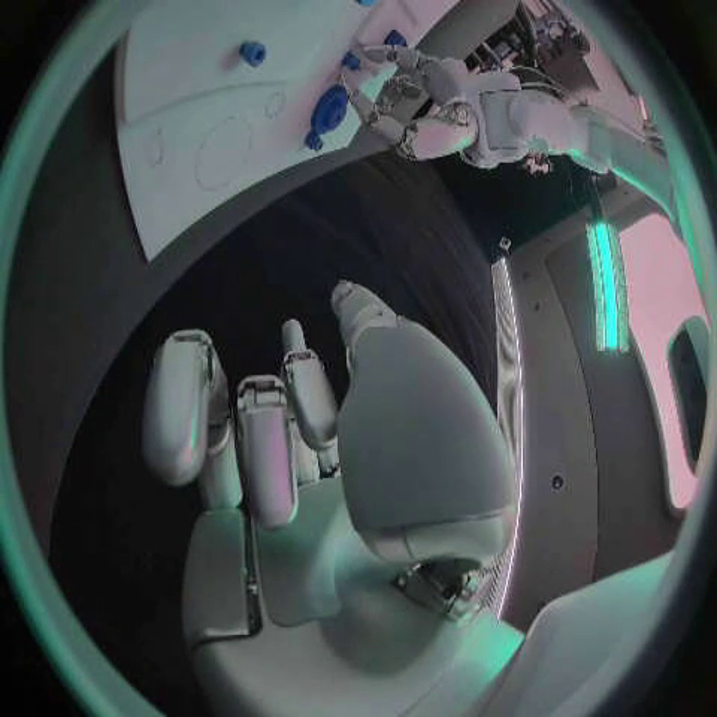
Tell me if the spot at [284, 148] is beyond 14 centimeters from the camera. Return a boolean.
true
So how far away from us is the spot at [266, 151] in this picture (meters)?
approx. 0.169 meters
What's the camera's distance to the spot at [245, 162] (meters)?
approx. 0.155 meters
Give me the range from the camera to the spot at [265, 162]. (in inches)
approx. 7.1 inches
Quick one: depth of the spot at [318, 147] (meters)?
approx. 0.218 meters
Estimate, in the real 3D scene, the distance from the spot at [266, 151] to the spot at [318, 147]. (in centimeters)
approx. 8.4 centimeters
